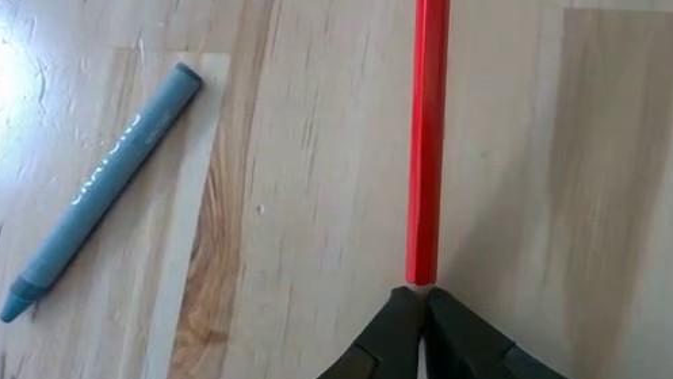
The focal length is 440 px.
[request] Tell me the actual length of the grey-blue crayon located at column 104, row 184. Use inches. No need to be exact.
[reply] 3 inches end to end.
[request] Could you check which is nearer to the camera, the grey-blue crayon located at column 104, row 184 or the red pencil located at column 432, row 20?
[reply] Pretty sure it's the red pencil.
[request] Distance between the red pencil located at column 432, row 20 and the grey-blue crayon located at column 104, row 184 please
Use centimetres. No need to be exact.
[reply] Somewhere around 10 centimetres.
